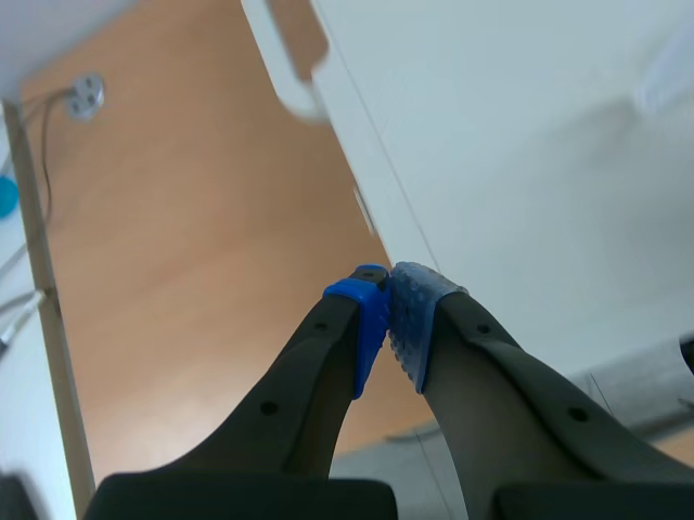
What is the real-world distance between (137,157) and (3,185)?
21.7 cm

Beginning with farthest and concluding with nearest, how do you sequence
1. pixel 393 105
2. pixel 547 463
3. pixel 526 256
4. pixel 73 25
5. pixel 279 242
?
pixel 73 25 > pixel 279 242 > pixel 393 105 > pixel 526 256 > pixel 547 463

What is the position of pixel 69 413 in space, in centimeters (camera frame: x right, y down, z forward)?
(-35.9, 18.6, 53.9)

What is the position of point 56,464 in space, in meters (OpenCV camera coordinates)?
(-0.362, 0.242, 0.520)

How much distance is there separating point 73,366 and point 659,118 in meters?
0.648

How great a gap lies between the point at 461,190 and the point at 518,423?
0.171m

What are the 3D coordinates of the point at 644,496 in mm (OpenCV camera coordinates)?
(31, 25, 45)

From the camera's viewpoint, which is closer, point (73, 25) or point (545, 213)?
point (545, 213)

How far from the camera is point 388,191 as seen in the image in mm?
232

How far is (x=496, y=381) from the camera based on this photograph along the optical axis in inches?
2.97

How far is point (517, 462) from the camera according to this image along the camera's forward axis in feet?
0.222

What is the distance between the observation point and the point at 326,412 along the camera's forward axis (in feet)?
0.264

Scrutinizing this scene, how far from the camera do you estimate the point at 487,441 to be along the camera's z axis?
0.078 m

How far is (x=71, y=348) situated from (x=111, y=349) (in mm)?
68

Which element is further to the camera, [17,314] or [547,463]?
[17,314]

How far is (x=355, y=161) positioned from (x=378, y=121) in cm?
2.7

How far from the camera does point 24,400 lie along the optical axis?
0.550 meters

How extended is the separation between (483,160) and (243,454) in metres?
0.202

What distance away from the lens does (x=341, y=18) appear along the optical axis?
0.859ft

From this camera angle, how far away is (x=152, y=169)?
1.859ft

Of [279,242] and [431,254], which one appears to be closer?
[431,254]

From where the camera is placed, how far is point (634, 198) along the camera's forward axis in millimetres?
200

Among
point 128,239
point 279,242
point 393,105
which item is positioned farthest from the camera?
point 128,239
